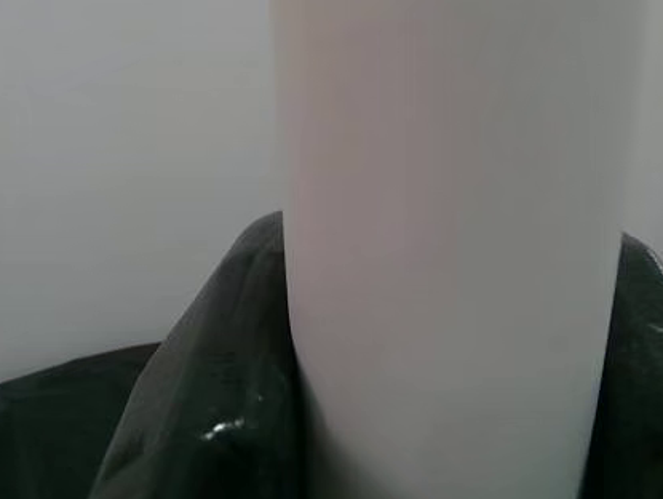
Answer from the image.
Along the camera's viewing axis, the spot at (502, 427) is 5.8 cm out.
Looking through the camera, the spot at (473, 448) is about 5.8 cm away.
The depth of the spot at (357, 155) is 5.4 cm.
